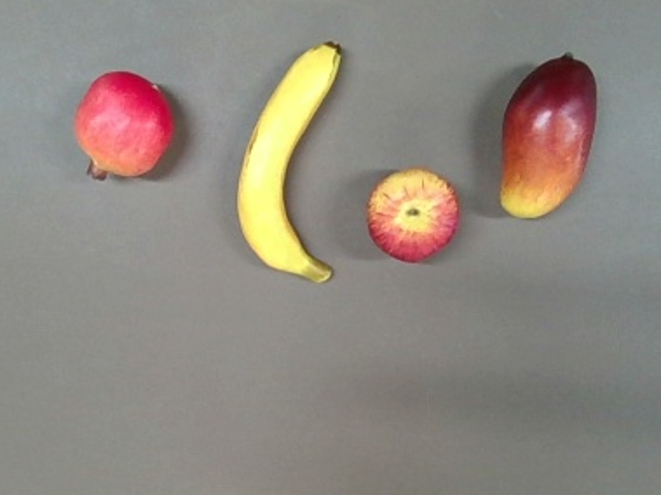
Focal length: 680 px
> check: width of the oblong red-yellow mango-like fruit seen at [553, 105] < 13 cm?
Yes
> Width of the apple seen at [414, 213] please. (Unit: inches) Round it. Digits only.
3
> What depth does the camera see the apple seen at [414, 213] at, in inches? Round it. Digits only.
20
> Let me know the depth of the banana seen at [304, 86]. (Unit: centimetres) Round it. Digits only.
53
